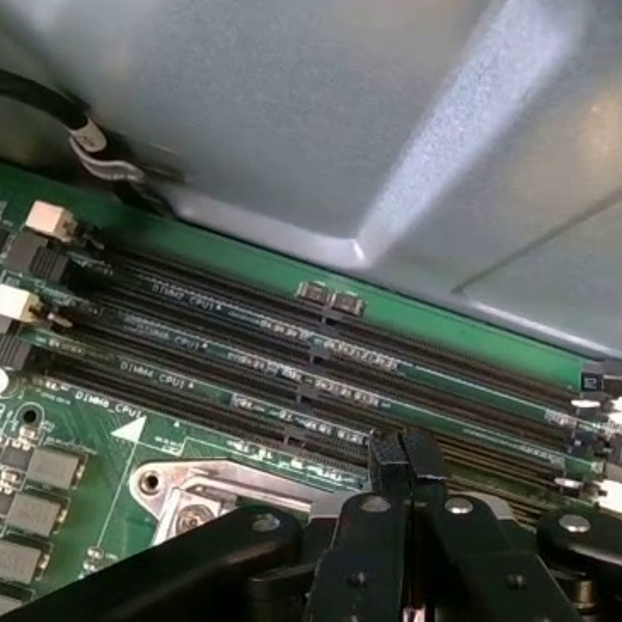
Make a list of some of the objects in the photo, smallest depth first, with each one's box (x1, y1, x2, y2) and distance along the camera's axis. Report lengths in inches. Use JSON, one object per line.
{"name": "black memory slot", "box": [43, 354, 366, 470], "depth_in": 6.3}
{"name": "black memory slot", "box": [106, 249, 573, 406], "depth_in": 6.7}

